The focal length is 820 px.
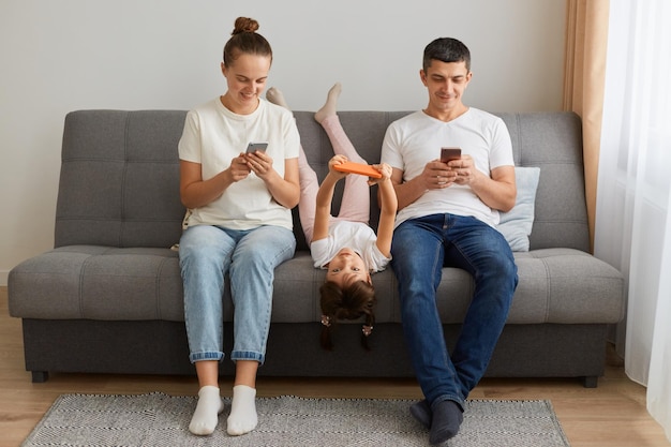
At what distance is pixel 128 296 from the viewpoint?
8.87 feet

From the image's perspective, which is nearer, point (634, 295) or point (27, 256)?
point (634, 295)

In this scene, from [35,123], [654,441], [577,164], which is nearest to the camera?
[654,441]

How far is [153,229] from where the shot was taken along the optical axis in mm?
3176

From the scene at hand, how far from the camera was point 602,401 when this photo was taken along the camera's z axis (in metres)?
2.71

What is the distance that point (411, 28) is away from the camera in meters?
3.61

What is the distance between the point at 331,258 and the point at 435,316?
42cm

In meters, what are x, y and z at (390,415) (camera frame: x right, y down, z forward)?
(0.17, 0.60, 2.58)

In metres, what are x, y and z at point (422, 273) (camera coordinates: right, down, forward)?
(0.27, 0.16, 2.58)

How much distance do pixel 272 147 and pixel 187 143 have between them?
30 centimetres

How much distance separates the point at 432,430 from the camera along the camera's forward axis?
2.35m

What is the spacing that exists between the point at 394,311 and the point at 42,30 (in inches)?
83.9

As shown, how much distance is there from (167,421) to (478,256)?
111 cm

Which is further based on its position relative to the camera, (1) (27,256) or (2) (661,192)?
(1) (27,256)

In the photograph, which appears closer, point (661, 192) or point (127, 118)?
point (661, 192)

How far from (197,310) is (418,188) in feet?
2.88

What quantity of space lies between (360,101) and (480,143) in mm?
833

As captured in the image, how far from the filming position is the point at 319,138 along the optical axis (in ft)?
10.7

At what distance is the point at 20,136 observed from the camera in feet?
12.5

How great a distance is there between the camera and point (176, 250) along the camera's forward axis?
3.00 metres

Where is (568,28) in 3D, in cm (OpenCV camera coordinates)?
(100, -83, 352)

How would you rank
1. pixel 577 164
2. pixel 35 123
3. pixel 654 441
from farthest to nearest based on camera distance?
pixel 35 123
pixel 577 164
pixel 654 441

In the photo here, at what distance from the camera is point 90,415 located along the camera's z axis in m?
2.57
